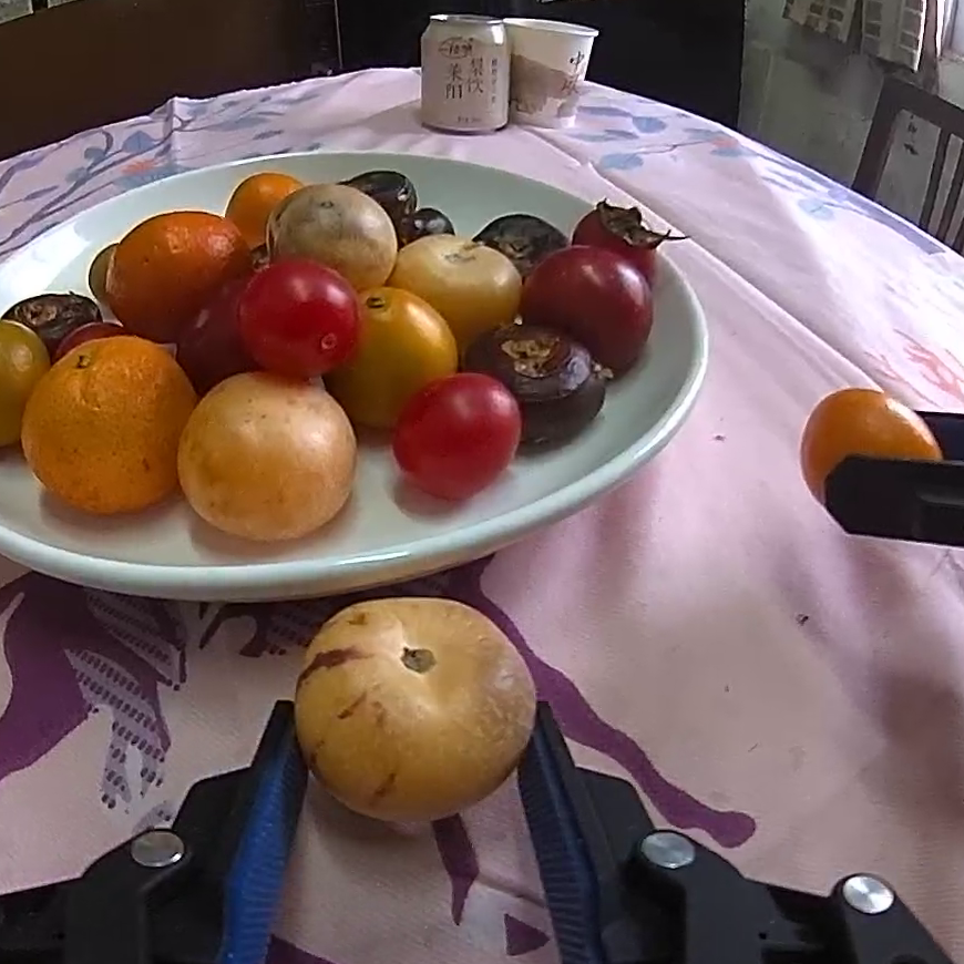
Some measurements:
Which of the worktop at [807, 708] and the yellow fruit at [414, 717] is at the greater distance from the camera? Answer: The worktop
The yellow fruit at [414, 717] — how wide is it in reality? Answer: About 4.0 cm
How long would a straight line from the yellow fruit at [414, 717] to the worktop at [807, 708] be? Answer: About 10.2 cm
